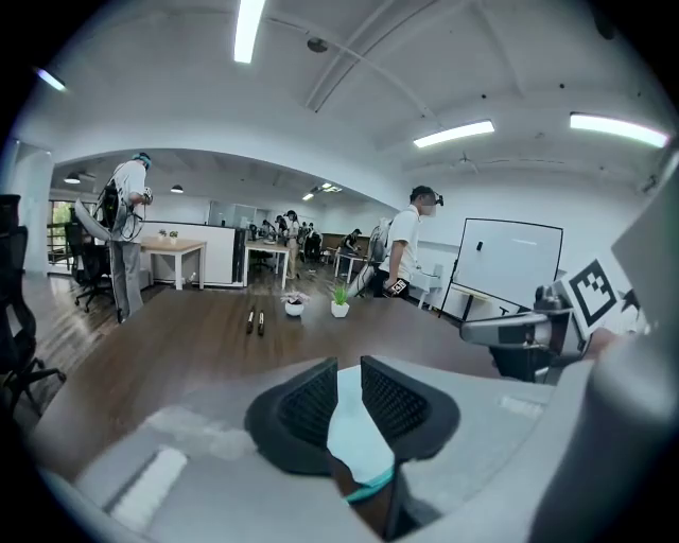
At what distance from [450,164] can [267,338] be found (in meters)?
3.780

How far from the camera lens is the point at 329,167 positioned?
2527mm

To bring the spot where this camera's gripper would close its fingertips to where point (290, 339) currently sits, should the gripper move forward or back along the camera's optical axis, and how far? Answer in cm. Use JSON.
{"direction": "forward", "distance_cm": 27.5}

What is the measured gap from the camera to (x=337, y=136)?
240.8 cm

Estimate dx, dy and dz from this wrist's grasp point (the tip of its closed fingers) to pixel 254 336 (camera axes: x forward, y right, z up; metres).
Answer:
(0.249, -0.238, -0.102)

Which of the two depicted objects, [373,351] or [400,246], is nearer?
[373,351]

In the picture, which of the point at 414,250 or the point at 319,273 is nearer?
the point at 414,250

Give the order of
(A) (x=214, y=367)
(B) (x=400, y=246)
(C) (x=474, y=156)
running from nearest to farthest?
(A) (x=214, y=367) → (B) (x=400, y=246) → (C) (x=474, y=156)

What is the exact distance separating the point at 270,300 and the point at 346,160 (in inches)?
121.14

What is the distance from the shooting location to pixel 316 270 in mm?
4717

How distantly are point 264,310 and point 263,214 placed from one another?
4.720 meters

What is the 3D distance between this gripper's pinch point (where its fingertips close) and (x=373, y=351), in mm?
337

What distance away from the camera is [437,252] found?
3.005m

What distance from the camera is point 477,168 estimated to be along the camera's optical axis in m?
2.109

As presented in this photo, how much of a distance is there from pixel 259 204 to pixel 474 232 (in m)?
5.034

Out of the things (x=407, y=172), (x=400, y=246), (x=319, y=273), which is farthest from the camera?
(x=319, y=273)

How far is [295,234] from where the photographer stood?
3.234 metres

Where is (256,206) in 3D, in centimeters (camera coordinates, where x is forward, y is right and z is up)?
(407.8, -257.2, 201.9)

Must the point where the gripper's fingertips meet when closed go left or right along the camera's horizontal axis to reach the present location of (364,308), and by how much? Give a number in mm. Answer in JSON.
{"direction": "right", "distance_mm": 79}

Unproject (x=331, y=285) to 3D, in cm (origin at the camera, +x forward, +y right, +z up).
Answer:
(354.0, -29.8, -22.7)

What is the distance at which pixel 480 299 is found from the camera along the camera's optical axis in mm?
2248

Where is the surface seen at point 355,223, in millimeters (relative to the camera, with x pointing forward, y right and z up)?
(5045, 358, 1711)

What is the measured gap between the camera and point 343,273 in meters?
4.693

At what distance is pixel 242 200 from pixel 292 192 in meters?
1.491

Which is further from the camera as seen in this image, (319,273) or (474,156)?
(319,273)

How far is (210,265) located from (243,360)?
2.521 metres

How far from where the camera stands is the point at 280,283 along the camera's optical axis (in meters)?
2.980
